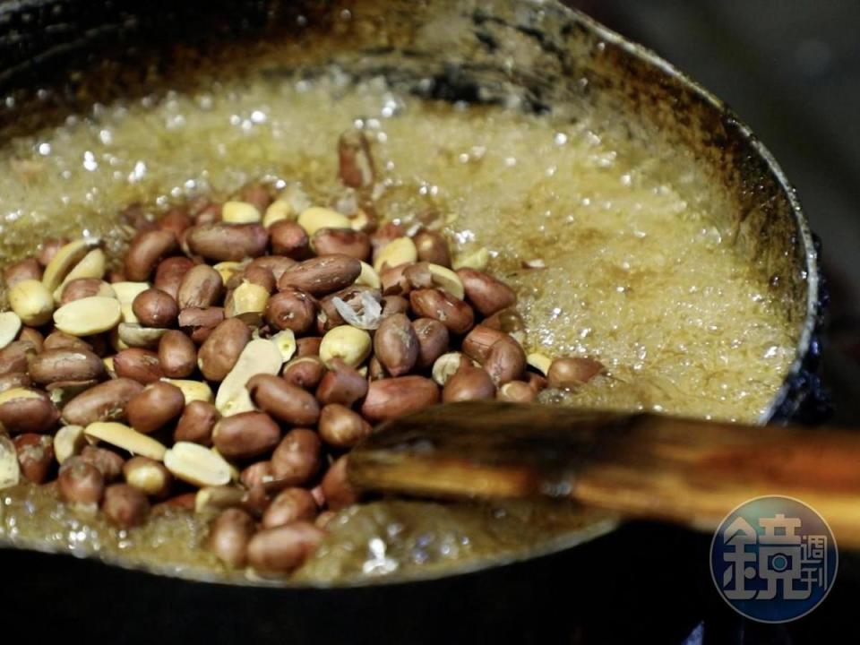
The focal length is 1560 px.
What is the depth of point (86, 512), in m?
0.27
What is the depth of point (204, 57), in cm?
35.5
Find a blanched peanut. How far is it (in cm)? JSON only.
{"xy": [125, 439], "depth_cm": 28.6}
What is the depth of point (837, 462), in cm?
22.4
